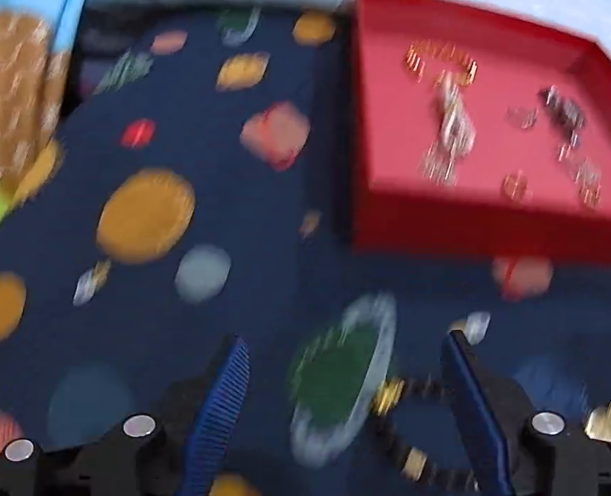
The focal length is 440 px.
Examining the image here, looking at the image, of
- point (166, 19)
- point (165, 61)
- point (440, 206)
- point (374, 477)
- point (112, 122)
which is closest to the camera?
point (374, 477)

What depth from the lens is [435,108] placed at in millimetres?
288

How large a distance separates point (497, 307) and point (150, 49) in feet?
1.052

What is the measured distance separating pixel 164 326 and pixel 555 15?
0.483m

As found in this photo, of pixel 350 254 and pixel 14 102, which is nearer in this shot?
pixel 350 254

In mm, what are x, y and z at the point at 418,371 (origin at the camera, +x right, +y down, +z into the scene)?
(48, 54, 179)

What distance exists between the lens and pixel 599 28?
38.2cm

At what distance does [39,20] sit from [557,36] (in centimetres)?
45.7

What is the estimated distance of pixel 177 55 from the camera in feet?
1.028

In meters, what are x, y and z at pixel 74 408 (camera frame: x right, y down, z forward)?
(-0.099, 0.069, 0.157)

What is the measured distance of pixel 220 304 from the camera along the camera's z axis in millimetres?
193

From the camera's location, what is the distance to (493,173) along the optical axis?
0.254 meters

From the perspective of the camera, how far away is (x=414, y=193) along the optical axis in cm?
17.6

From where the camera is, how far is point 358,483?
0.152m

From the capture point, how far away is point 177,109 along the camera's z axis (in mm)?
271

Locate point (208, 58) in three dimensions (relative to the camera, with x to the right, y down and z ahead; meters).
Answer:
(-0.078, -0.146, 0.311)

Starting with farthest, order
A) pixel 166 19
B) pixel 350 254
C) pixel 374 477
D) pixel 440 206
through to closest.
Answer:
1. pixel 166 19
2. pixel 350 254
3. pixel 440 206
4. pixel 374 477

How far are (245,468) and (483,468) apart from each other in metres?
0.105

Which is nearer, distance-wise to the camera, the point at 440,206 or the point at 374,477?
the point at 374,477

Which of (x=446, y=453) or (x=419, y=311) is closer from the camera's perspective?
(x=446, y=453)

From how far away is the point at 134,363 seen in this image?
0.567ft

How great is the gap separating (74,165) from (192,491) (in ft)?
0.739

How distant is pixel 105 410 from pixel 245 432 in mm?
60
